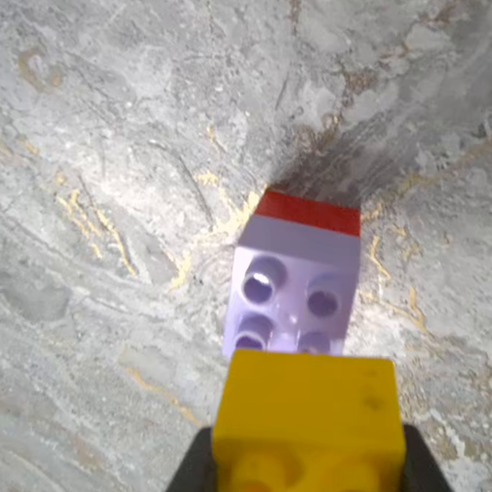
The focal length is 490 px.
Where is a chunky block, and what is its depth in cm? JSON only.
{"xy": [306, 437], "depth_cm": 8.0}
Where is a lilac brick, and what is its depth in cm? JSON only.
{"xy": [296, 262], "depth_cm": 12.2}
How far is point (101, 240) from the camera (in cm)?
16.9
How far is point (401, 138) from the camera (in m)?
0.150
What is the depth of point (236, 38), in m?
0.146
